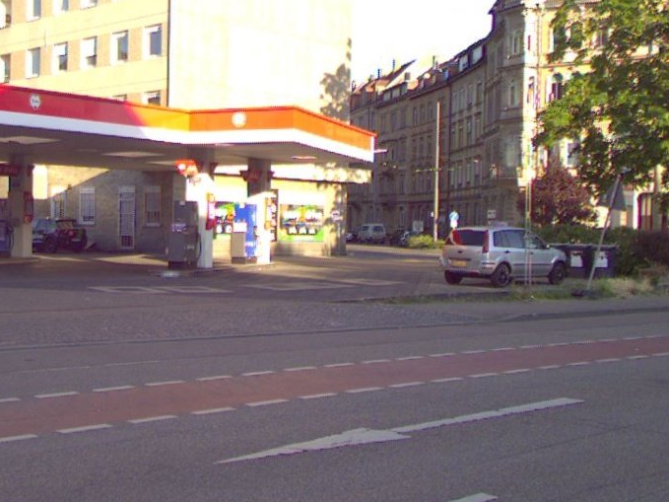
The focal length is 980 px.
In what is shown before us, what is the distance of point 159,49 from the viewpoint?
41.2 metres

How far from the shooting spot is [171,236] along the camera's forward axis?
27.8 metres

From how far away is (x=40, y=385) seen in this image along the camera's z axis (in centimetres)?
935

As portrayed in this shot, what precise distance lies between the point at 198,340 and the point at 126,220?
29261 mm

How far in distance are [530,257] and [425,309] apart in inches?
211

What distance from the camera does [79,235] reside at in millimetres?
41308

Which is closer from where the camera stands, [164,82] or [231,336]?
[231,336]

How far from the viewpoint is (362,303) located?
20.3 meters

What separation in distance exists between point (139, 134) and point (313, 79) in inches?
893

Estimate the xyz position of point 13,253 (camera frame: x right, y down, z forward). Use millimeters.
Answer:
(-10599, 121, 31296)

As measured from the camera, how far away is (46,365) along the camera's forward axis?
10.7 m

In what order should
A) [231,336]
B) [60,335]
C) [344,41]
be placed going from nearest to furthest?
[60,335]
[231,336]
[344,41]

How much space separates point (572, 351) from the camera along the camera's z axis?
1406 centimetres

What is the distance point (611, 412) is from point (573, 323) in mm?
10228

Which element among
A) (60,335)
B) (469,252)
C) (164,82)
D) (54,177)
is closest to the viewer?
(60,335)

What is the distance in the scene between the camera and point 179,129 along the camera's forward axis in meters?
26.8

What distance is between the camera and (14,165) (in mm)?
31558

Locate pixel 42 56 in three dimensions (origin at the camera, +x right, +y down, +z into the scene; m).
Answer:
(-13.97, -9.08, 45.58)

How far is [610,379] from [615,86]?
101 ft

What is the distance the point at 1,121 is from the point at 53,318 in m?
9.09

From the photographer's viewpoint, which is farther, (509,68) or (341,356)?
(509,68)

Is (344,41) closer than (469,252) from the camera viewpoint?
No

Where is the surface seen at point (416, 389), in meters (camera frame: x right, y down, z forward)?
(0.75, 1.31, 10.15)
